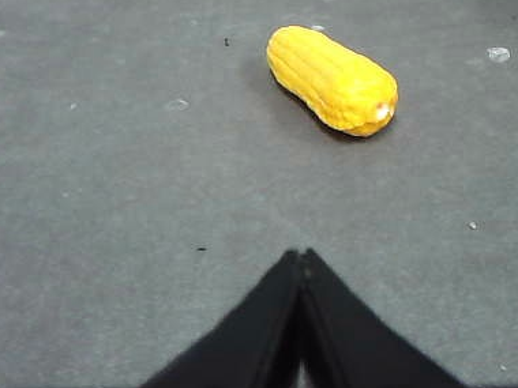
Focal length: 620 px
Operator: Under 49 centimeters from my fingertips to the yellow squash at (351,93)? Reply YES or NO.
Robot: YES
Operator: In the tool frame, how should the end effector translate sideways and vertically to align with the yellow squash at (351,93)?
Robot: 2.8 centimeters right and 2.4 centimeters down
